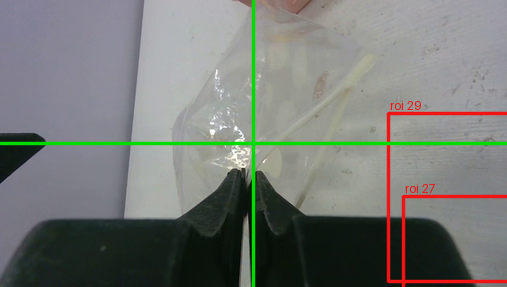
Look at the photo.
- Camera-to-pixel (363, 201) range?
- Pixel (363, 201) sits about 9.0 in away.
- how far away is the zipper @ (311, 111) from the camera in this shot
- 10.8 in.
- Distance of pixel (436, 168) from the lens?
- Around 7.5 in.
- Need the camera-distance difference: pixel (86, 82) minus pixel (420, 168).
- Around 17.5 in, I think.
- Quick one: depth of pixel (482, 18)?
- The depth is 7.2 in.
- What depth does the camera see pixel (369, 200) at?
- Maybe 8.8 in.
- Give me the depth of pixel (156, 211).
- Looks like 20.6 in.
